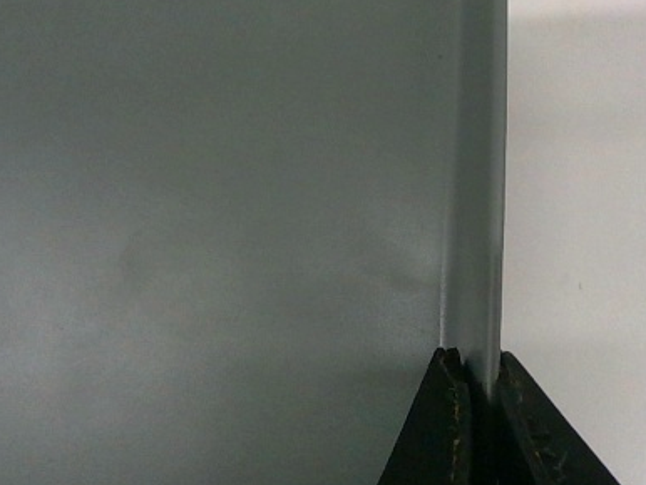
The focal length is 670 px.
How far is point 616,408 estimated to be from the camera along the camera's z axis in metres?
0.218

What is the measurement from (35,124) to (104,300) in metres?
0.040

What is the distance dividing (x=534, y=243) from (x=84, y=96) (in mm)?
173

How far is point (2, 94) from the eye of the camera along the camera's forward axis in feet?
0.463

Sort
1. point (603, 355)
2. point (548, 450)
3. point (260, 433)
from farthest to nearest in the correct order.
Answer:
point (603, 355), point (260, 433), point (548, 450)

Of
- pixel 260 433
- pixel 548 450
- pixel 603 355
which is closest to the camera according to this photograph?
pixel 548 450

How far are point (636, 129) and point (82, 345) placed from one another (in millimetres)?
220

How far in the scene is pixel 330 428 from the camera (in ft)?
0.355

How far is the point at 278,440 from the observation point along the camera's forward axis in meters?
0.109

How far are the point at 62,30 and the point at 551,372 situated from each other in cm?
18.2

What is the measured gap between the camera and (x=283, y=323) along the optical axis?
0.369 ft

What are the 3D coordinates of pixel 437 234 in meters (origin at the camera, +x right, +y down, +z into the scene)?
(0.020, -0.001, 0.115)

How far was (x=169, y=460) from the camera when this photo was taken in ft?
0.370

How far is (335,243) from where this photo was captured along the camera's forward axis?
11.3 centimetres

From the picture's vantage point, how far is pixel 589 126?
260mm

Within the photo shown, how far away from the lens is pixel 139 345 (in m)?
0.117

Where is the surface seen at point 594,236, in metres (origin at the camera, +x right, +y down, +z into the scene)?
(0.102, -0.002, 0.243)

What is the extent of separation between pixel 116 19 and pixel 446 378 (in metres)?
0.097

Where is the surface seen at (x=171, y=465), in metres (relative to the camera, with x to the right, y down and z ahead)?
(-0.024, 0.036, 0.113)

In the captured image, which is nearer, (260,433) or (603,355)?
(260,433)

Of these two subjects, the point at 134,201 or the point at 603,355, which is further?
the point at 603,355

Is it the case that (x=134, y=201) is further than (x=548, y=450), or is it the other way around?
(x=134, y=201)
